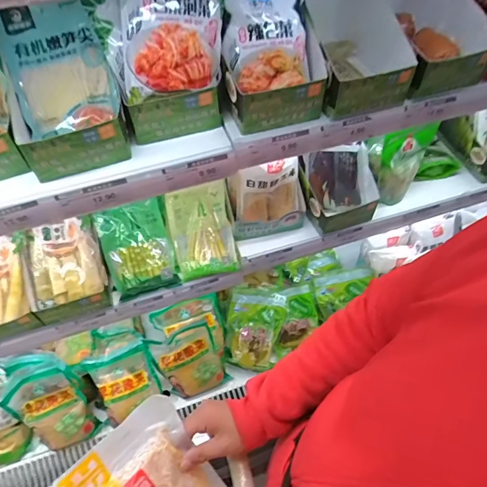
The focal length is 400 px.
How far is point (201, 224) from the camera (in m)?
0.836
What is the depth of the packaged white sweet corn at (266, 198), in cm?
79.8
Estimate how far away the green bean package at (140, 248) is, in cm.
82.9
